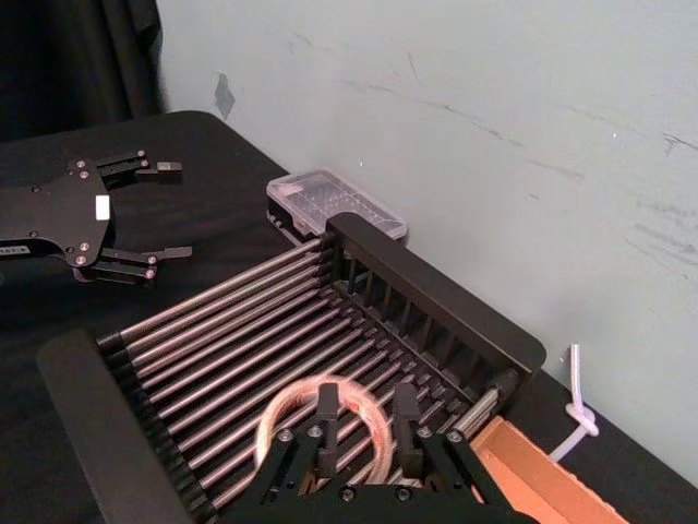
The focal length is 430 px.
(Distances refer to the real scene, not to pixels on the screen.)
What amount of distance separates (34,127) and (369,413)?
102.7 centimetres

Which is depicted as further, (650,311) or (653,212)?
(650,311)

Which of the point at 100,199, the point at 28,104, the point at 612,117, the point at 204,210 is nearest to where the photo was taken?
the point at 612,117

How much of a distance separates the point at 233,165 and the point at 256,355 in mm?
369

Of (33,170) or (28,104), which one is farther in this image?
(28,104)

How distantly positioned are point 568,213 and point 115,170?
342 millimetres

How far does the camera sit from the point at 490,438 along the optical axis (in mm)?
306

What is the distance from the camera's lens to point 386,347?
380 mm

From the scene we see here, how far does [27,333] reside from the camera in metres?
0.379

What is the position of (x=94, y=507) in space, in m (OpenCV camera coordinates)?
(-0.168, 0.156, 0.278)

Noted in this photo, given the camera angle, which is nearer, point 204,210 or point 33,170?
point 204,210

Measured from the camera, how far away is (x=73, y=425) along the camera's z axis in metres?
0.230

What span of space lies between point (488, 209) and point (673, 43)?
17.1cm

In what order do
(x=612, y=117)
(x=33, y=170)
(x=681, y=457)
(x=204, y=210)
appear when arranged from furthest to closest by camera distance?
(x=33, y=170) > (x=204, y=210) > (x=681, y=457) > (x=612, y=117)

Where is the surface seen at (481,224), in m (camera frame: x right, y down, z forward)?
(0.119, -0.041, 0.395)

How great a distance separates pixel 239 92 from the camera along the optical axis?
0.682 m

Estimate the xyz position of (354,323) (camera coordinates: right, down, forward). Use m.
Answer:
(0.003, 0.051, 0.400)

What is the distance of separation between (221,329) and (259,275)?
5.6cm

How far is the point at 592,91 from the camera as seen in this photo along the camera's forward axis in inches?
11.09

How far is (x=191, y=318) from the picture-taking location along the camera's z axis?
328mm

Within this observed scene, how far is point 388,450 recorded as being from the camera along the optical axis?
29.9 cm

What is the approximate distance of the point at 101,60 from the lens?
885 mm
